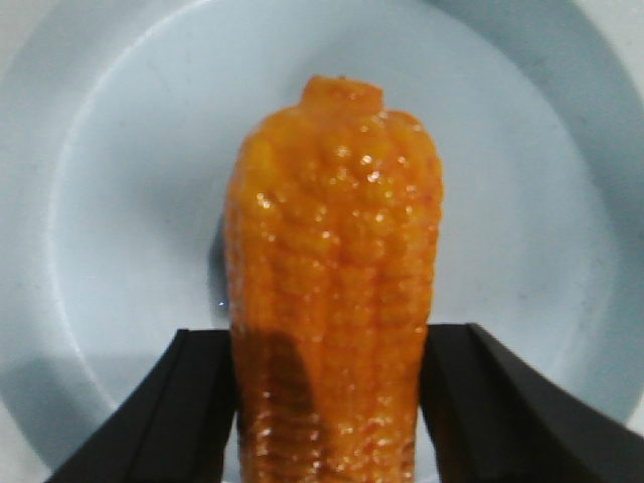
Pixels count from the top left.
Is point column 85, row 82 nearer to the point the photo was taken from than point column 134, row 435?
No
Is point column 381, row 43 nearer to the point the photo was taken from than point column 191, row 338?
No
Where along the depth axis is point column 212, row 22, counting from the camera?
13.1 cm
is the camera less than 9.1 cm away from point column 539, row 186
No
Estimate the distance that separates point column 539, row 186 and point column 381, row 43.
5.9 cm
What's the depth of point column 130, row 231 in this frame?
14.5 cm
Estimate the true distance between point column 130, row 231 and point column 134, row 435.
7.8 cm
